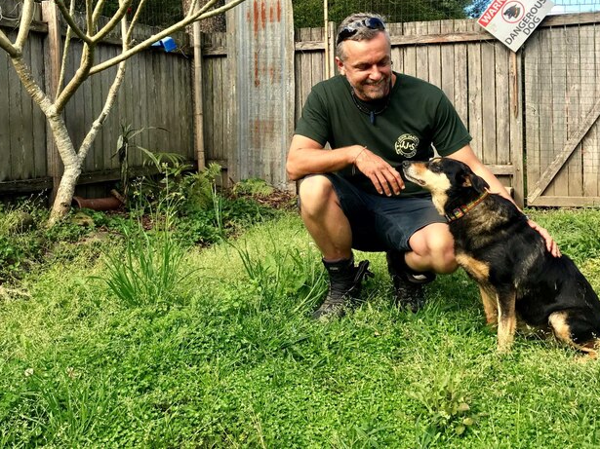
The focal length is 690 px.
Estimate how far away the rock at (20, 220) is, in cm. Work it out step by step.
Opposite edges: (10, 225), (35, 225)
Actual size ≈ 21.8 cm
Size in the image = 35 − 10 = 25 px
Distance from the camera = focal length × actual size ÷ size in the image = 690 × 21.8 ÷ 25 = 601.7 cm
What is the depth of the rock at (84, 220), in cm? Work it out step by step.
Opposite edges: (71, 219), (94, 221)
Actual size ≈ 21.8 cm
Size in the image = √((94 − 71)² + (221 − 219)²) = 23 px
Distance from the camera = focal length × actual size ÷ size in the image = 690 × 21.8 ÷ 23 = 654.0 cm
